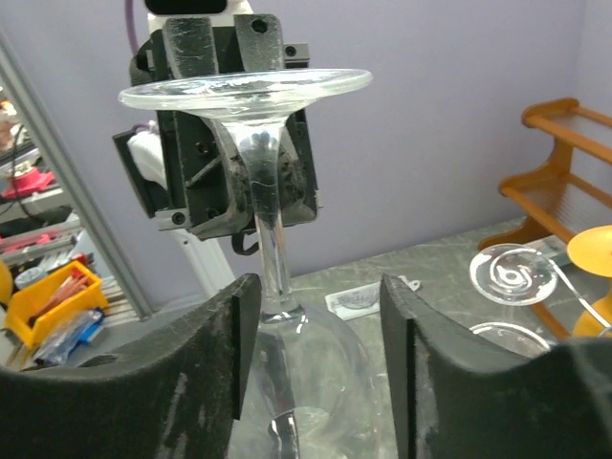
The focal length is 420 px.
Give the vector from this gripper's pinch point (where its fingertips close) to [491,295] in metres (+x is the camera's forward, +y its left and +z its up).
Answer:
(0.183, -0.147, -0.037)

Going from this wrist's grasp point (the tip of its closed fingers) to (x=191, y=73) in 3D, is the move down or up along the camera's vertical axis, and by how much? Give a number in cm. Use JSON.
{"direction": "up", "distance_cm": 8.5}

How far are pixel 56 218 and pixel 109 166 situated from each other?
1.969 ft

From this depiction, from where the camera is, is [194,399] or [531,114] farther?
[531,114]

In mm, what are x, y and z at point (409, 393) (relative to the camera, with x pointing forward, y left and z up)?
(85, -22, -34)

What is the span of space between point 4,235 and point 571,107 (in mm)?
1528

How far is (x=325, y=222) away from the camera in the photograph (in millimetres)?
920

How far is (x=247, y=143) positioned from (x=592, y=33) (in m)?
0.918

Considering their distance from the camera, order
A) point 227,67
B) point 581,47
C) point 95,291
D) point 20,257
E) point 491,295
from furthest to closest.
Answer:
point 20,257
point 95,291
point 581,47
point 491,295
point 227,67

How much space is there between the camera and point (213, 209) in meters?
0.186

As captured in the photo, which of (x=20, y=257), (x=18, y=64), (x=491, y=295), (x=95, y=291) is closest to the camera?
(x=491, y=295)

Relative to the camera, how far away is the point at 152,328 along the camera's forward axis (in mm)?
905

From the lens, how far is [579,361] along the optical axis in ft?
0.103

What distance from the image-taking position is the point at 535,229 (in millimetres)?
843

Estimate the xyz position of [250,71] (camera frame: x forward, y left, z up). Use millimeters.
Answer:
(187, 25, 71)

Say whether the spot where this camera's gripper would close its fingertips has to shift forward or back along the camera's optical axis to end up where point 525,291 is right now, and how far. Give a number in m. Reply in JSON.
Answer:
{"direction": "forward", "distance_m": 0.176}

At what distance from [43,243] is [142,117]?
741 millimetres

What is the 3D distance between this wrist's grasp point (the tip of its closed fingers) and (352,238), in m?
0.806

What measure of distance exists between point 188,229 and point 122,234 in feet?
2.454

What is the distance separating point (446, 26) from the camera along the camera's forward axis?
29.48 inches

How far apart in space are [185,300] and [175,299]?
2.4cm

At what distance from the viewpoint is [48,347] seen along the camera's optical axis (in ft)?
2.895

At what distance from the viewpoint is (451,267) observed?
2.832 feet

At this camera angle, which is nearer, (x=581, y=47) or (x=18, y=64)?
(x=18, y=64)

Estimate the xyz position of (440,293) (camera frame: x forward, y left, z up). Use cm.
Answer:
(80.8, -26.8, -12.6)

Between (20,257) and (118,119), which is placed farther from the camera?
(20,257)

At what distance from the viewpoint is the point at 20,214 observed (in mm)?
1180
